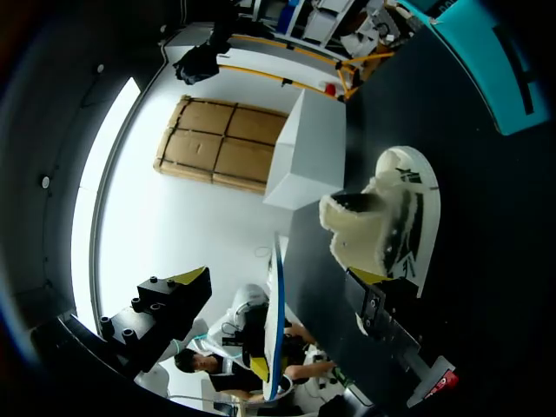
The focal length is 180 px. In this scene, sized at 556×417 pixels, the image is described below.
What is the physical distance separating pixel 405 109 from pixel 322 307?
1.485ft

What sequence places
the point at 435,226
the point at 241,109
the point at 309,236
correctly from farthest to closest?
the point at 241,109 > the point at 309,236 > the point at 435,226

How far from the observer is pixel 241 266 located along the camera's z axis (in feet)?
4.860

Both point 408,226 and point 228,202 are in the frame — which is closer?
point 408,226

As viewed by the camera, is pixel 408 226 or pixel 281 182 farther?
pixel 281 182

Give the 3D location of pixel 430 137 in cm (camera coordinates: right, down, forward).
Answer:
(22.1, -10.1, 18.7)

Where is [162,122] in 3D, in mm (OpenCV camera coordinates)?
(-1214, -874, 1474)

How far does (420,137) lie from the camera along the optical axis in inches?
8.18

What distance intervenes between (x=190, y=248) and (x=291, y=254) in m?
1.076

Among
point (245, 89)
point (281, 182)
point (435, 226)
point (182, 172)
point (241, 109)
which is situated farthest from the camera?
point (245, 89)

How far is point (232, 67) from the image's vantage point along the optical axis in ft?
3.623

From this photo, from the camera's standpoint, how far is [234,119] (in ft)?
4.949

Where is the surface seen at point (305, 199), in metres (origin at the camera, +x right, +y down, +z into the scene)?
(0.083, -0.023, 0.583)

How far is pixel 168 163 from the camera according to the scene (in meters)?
1.340

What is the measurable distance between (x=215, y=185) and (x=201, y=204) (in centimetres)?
20.4

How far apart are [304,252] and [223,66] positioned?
1451 mm

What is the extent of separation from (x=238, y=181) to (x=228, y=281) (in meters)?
0.848

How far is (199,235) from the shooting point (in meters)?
1.434

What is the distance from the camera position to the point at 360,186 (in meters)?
0.362

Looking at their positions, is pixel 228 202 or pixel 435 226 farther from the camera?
pixel 228 202

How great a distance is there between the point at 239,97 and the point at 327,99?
5.048 feet

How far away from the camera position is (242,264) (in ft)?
4.876

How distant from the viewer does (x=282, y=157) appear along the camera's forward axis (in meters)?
0.772
